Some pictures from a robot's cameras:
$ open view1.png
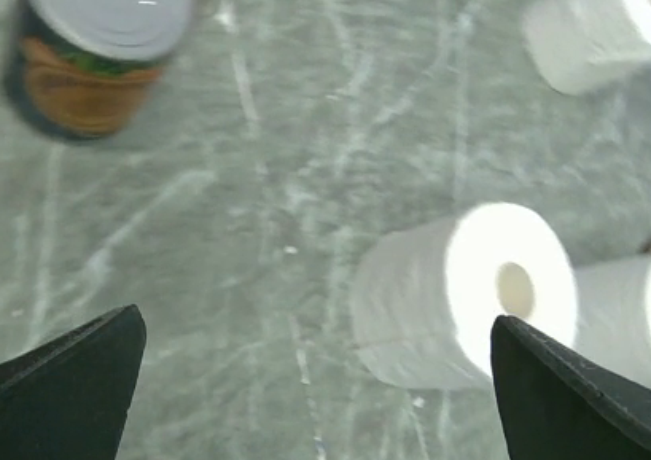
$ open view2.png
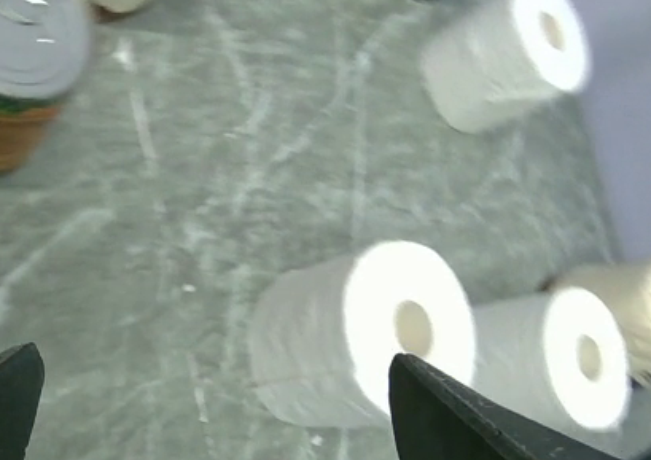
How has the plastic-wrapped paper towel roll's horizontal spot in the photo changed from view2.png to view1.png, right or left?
right
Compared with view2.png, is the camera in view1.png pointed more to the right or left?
left
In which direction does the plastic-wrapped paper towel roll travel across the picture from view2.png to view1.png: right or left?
right
